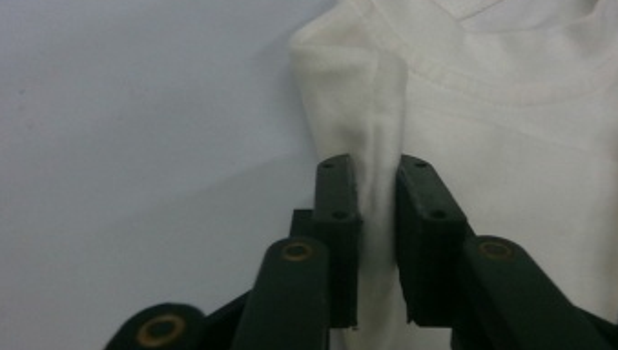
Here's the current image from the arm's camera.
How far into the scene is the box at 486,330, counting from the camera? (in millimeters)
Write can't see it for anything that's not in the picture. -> can't see it
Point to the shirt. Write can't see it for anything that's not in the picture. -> 544,154
